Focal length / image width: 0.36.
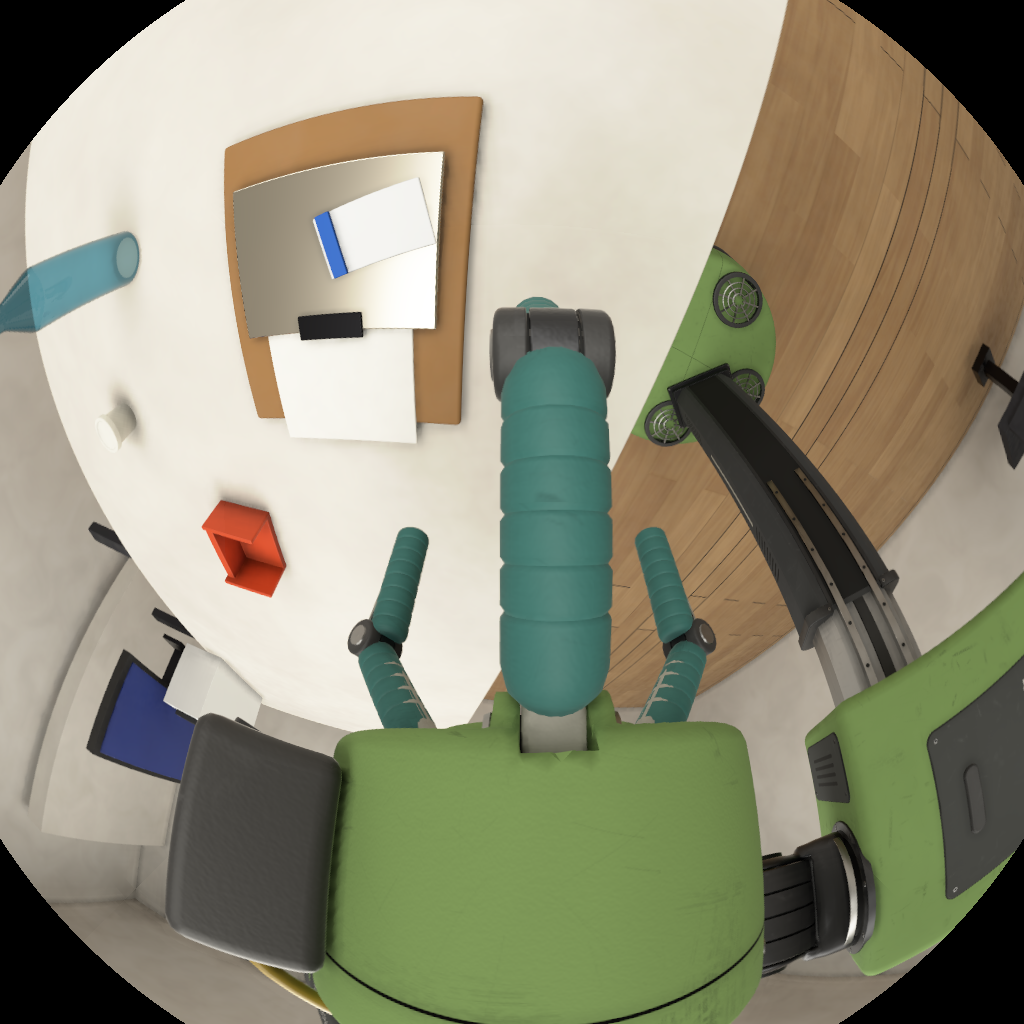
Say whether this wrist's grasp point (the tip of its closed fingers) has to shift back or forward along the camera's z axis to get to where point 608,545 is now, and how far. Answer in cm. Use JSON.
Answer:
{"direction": "back", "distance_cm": 9.0}

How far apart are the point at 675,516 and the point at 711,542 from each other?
0.290 metres

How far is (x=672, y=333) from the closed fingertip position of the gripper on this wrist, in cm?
22.5

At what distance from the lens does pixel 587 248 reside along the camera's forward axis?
0.218m

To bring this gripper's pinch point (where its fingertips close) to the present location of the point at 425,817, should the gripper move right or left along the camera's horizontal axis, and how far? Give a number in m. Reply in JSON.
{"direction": "left", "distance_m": 0.017}

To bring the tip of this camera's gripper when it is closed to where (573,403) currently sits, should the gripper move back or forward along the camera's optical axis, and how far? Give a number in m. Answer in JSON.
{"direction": "back", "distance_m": 0.090}

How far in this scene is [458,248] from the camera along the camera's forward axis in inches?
8.40

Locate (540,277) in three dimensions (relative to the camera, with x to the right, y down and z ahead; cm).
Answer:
(2.1, -17.6, 23.6)

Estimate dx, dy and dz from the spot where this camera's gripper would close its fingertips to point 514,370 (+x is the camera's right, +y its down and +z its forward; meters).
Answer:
(-0.008, -0.006, -0.088)

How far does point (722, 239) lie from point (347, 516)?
44.13 inches

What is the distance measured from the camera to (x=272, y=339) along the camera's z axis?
0.821 ft

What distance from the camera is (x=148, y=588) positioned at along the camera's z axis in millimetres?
1535

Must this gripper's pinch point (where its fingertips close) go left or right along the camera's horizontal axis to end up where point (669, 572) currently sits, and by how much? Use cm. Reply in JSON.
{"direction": "right", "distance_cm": 5.1}

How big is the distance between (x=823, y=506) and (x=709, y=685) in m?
3.292

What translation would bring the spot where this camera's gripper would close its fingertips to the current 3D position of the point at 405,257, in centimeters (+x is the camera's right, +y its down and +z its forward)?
(-8.4, -17.1, 8.0)

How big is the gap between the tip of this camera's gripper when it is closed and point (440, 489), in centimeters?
26.5

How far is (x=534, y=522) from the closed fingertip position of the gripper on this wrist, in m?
0.092

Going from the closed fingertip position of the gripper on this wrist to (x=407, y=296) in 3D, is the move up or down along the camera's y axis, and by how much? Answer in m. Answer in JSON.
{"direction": "up", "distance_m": 0.149}

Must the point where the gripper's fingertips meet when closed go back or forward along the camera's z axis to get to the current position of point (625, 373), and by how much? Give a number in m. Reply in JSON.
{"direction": "forward", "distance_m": 0.156}

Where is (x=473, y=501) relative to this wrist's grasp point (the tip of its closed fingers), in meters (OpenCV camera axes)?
(-0.049, 0.000, 0.261)
